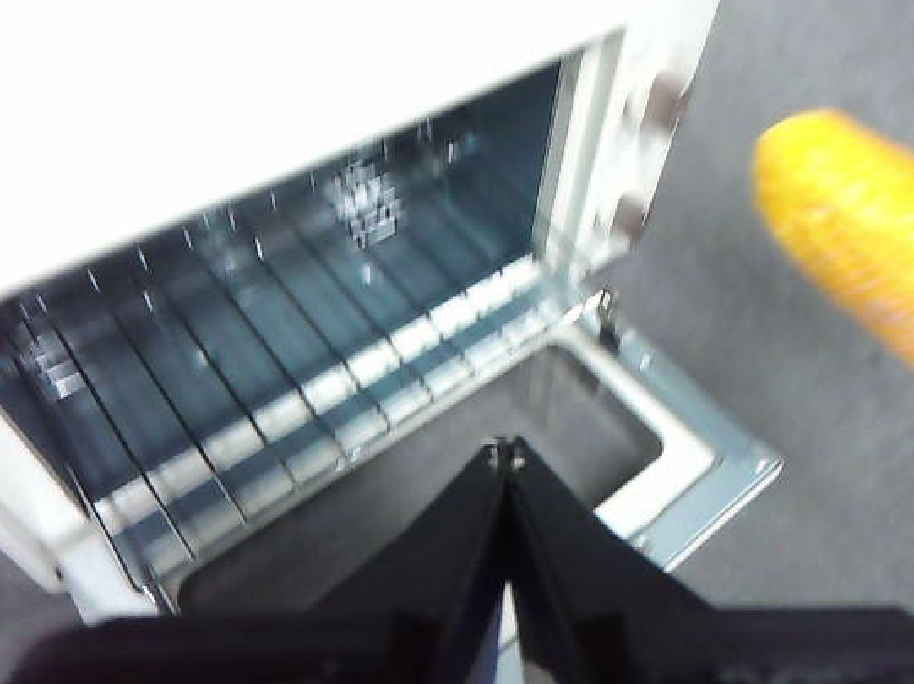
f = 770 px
[INFO] the corn side relative to gripper (left/right): Right
[INFO] the corn distance from lens: 0.22 meters
